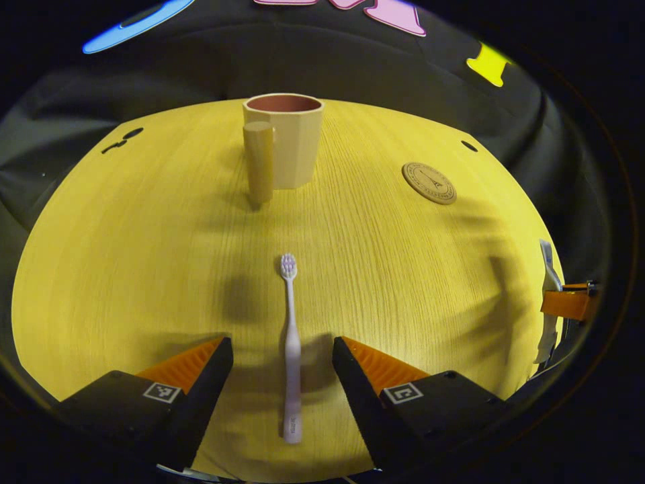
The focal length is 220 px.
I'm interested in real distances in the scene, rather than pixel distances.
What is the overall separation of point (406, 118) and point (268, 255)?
0.537 metres

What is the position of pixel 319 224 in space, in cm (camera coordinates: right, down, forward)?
(-0.3, -1.9, 20.5)

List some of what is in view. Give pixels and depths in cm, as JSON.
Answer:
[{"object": "cream cup", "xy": [285, 140], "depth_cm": 17.0}, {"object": "yellow wooden desktop", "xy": [137, 269], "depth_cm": 14.4}, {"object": "round brown coaster", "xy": [428, 182], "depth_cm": 28.0}, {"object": "pale toothbrush", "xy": [290, 349], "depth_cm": 13.4}]

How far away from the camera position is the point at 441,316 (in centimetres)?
17.2

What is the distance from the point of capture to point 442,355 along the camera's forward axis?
0.494 feet

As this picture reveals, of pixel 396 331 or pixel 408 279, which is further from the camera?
pixel 408 279

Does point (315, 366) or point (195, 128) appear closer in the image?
point (315, 366)

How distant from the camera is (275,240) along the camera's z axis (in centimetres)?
18.7

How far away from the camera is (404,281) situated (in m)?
0.186

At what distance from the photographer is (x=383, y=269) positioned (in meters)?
0.189

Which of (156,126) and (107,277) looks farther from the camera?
(156,126)

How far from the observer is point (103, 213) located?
164 mm

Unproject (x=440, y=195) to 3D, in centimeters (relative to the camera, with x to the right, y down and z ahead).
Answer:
(17.1, -7.4, 26.9)

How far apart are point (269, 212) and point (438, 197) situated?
22.8cm

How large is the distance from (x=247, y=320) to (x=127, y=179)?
286mm

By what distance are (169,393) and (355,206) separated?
0.760ft

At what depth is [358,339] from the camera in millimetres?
151

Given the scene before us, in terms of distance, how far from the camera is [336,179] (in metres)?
0.247
